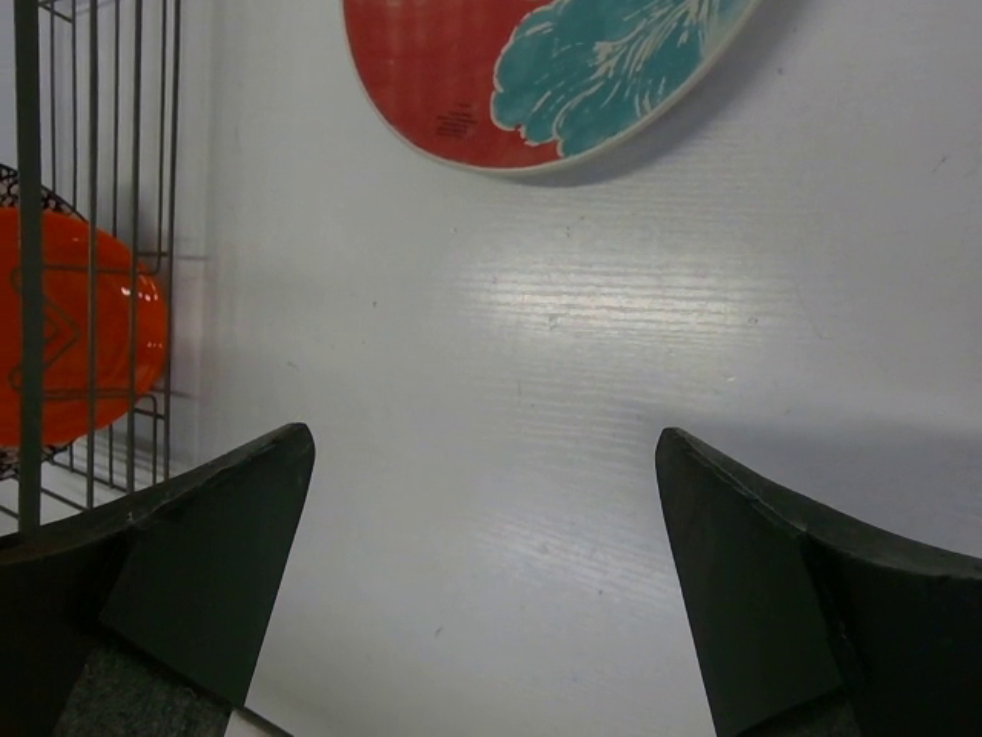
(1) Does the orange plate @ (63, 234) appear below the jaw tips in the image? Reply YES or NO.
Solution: NO
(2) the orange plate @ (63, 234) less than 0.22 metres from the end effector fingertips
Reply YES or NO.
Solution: NO
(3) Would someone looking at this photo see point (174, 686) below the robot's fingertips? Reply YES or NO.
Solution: YES
